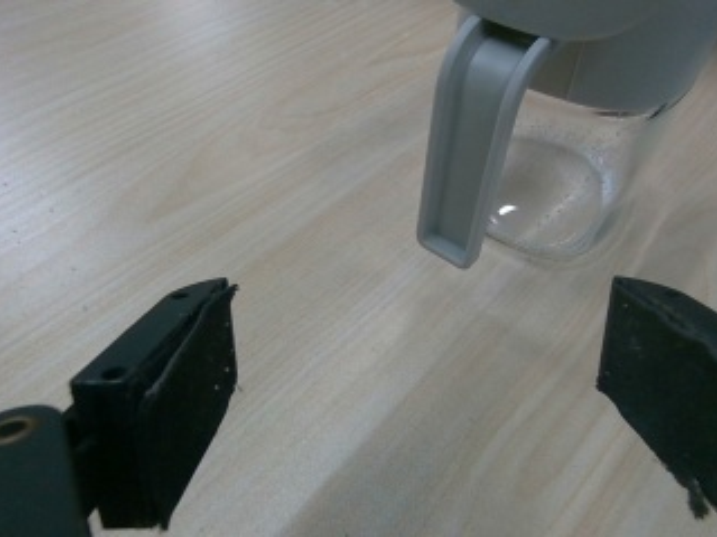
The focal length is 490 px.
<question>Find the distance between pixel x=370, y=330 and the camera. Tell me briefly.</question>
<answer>Pixel x=370, y=330 lies at roughly 17.3 cm from the camera.</answer>
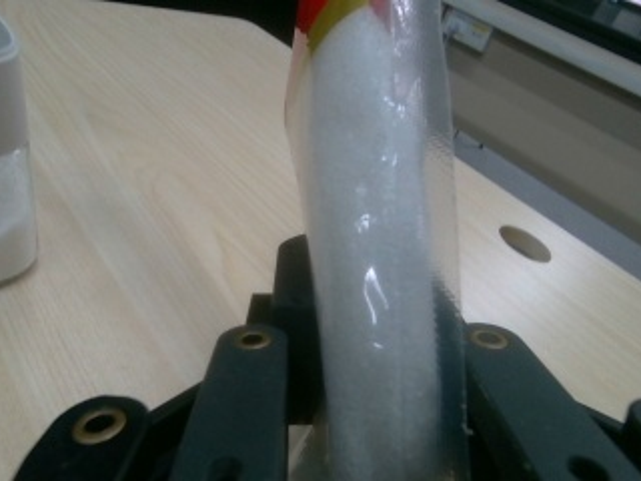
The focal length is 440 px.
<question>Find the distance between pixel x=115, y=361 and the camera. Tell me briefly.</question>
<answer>Pixel x=115, y=361 lies at roughly 18.3 cm from the camera.</answer>
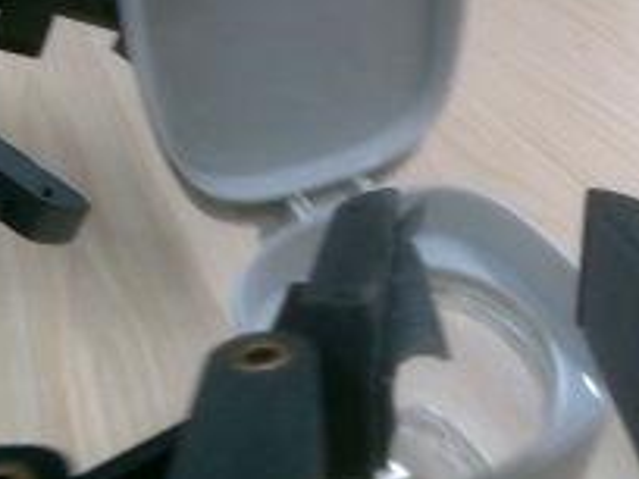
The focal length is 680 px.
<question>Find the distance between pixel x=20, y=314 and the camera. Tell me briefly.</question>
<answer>Pixel x=20, y=314 lies at roughly 28.6 cm from the camera.</answer>
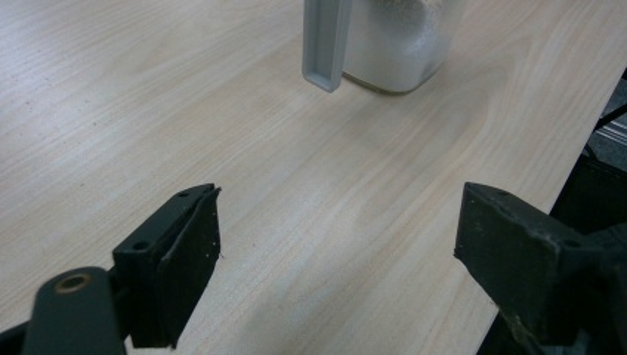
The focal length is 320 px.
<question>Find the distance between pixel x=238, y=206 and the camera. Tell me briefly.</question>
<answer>Pixel x=238, y=206 lies at roughly 15.7 cm from the camera.</answer>
